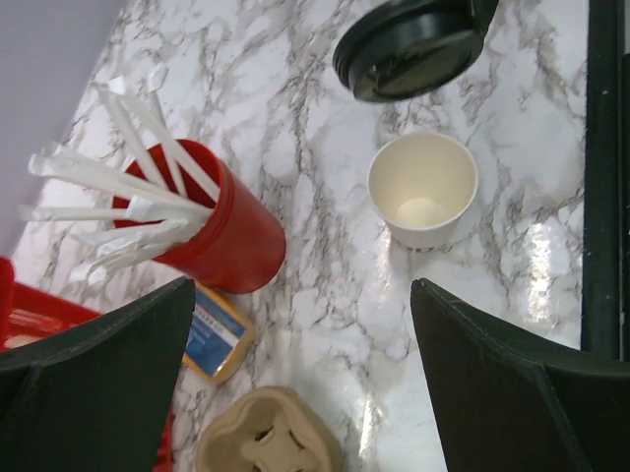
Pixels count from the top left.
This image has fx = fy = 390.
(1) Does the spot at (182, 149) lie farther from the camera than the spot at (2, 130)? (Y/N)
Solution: N.
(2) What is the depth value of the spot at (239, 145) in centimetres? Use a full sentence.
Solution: The spot at (239, 145) lies at roughly 50.6 centimeters from the camera.
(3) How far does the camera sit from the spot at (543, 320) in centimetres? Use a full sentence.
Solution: The camera sees the spot at (543, 320) at a depth of 35.4 centimeters.
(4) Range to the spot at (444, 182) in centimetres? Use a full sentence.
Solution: Seen from the camera, the spot at (444, 182) lies at a depth of 37.5 centimeters.
